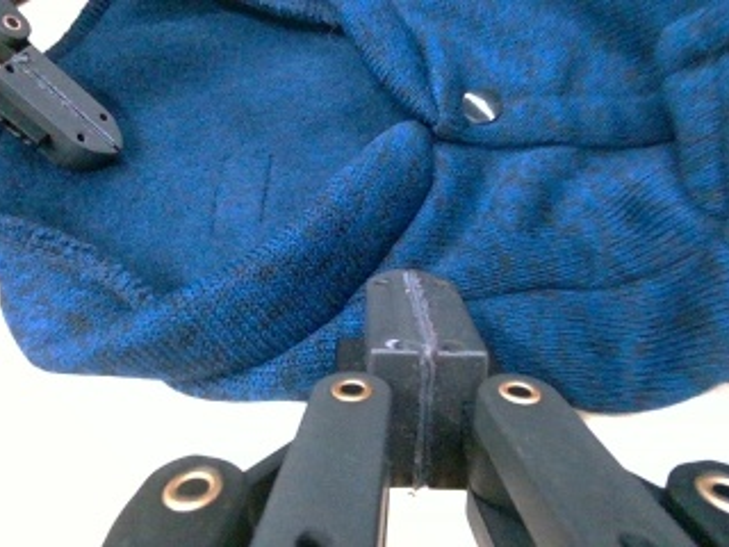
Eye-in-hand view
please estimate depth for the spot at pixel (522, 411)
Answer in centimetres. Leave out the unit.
6.6
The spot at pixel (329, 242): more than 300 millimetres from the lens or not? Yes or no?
No
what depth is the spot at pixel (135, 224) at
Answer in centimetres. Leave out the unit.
16.8
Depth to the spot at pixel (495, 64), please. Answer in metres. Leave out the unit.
0.159
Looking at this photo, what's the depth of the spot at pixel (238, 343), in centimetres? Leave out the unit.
11.1
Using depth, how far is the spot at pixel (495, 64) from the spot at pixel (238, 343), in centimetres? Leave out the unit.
11.9
